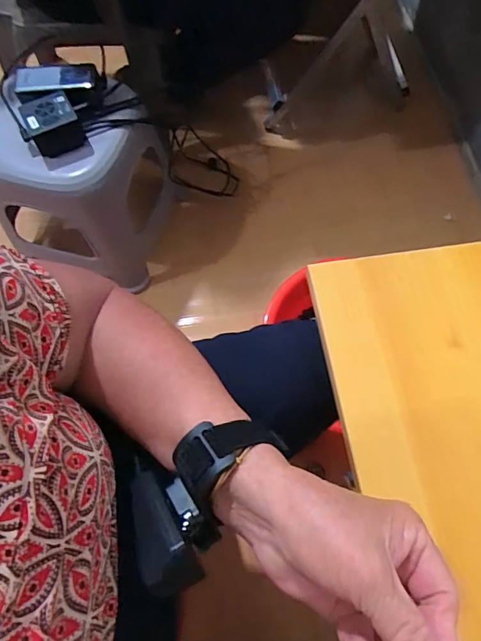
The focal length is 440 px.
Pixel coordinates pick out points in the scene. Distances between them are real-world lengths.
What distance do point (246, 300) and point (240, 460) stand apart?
68.2 centimetres

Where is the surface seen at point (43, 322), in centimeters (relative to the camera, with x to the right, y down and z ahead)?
(-11.2, 0.1, 24.7)

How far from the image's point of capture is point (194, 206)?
96.2 centimetres

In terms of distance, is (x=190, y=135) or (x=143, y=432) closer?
(x=143, y=432)

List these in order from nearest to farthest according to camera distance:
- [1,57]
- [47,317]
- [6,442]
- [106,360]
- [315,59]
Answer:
[6,442], [47,317], [106,360], [1,57], [315,59]

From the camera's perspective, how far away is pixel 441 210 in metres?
0.950

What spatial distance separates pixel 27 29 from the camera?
718mm

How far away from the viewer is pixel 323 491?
22.0 cm

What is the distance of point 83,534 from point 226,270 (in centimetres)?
73.1

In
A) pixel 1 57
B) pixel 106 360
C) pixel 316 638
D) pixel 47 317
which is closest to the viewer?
pixel 47 317

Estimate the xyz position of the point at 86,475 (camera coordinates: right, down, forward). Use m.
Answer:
(-0.083, 0.084, 0.235)

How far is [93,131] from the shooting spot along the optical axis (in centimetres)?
65.7

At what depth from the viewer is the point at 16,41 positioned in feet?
2.411

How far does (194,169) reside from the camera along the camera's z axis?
3.356 feet

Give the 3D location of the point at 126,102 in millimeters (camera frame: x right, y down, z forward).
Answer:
(-179, -343, 683)

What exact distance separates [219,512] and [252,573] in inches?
23.29

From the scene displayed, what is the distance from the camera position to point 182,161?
3.342 feet

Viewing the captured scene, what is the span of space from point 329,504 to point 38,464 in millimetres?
139

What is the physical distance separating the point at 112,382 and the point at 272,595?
624 mm

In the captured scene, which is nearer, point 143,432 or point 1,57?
point 143,432

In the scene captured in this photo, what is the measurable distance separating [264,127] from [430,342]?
2.831ft

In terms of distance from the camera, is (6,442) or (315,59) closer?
(6,442)

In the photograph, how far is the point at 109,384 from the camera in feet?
0.937
